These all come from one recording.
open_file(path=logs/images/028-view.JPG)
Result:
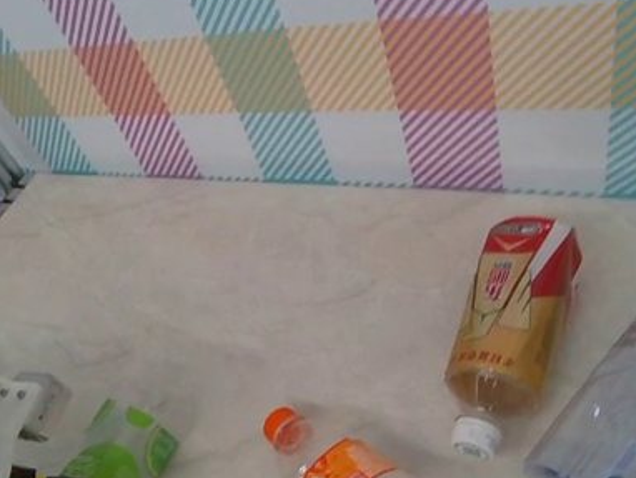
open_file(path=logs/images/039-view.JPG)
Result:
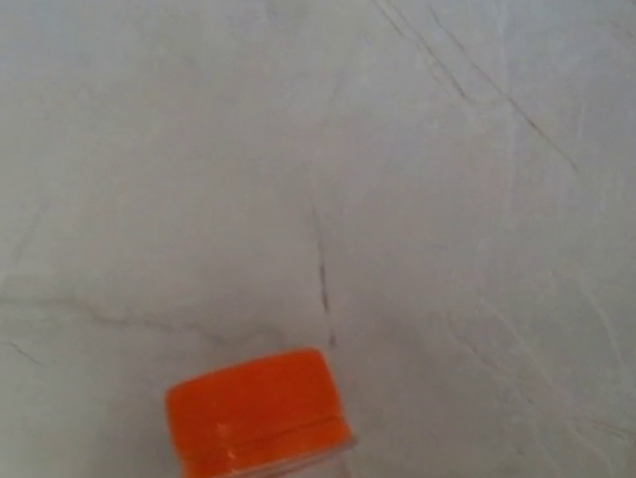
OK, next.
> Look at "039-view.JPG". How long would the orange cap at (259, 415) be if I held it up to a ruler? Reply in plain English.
Around 2.9 centimeters, longest side.
